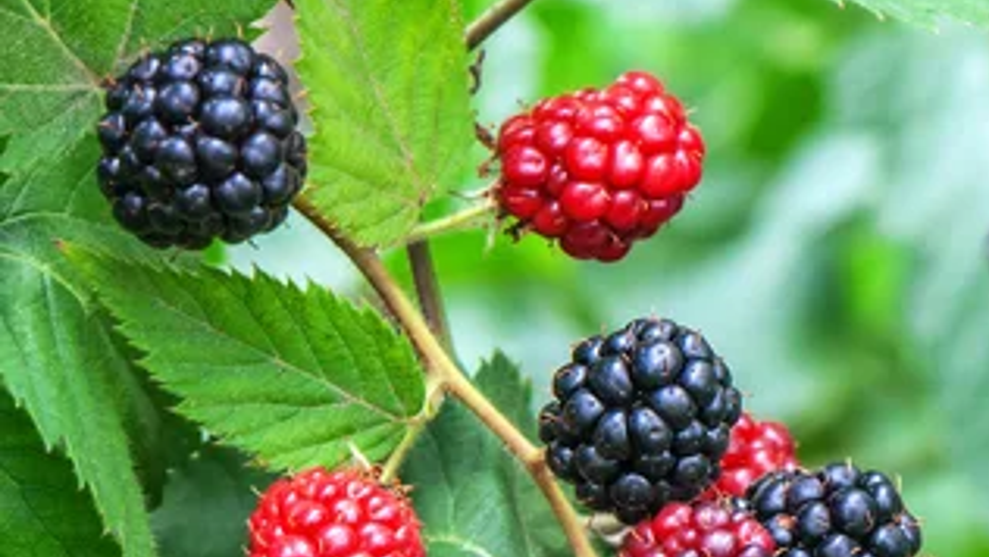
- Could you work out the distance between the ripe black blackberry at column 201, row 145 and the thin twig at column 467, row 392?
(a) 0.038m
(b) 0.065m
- (a)
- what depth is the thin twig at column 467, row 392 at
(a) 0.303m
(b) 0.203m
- (a)
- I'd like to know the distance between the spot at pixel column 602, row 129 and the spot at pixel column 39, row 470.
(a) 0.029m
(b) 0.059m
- (b)
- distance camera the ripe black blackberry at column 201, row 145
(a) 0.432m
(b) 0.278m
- (b)
